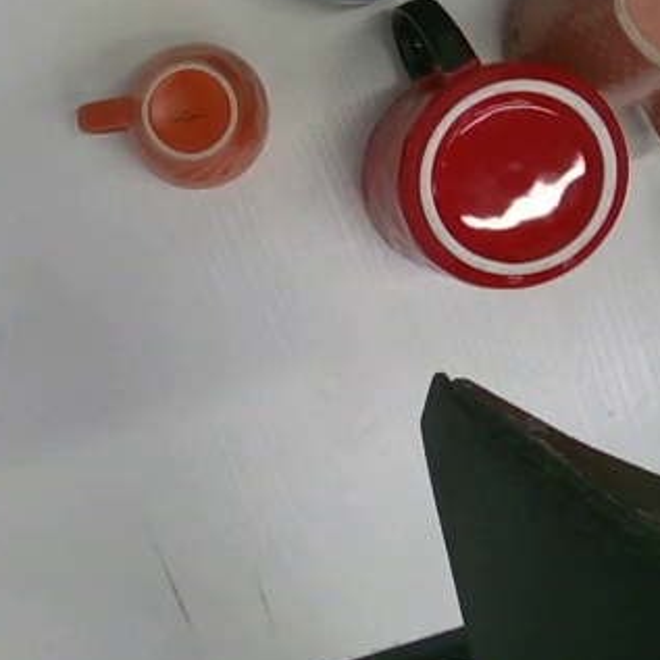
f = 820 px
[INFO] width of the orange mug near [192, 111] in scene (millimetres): 60
